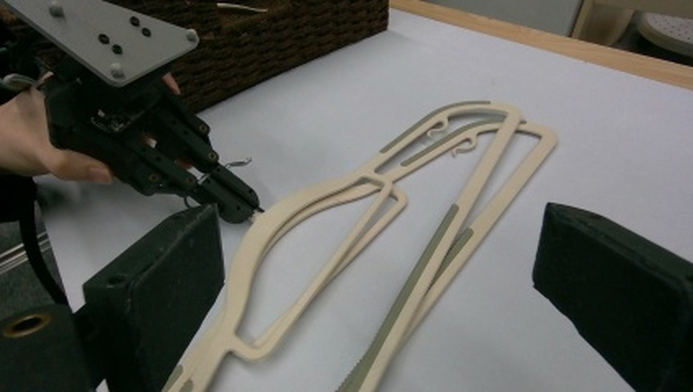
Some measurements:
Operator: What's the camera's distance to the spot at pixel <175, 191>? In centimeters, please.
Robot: about 23.4 cm
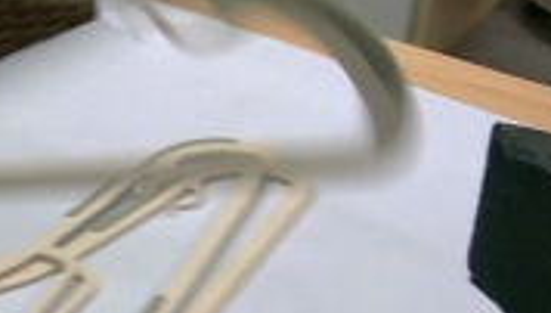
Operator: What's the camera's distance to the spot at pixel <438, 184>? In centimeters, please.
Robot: about 42.1 cm
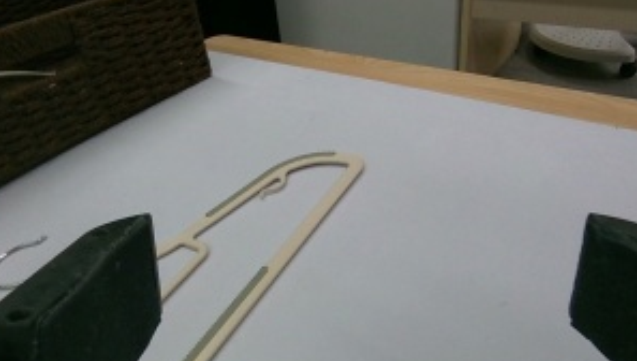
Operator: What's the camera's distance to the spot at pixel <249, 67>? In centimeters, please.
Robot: about 58.7 cm
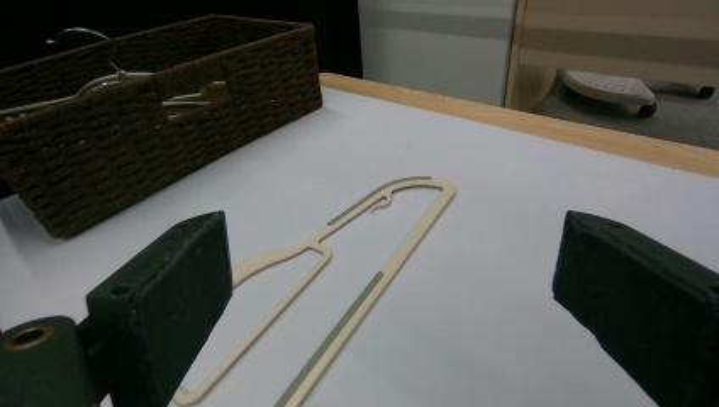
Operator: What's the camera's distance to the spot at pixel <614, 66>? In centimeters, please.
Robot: about 121.6 cm
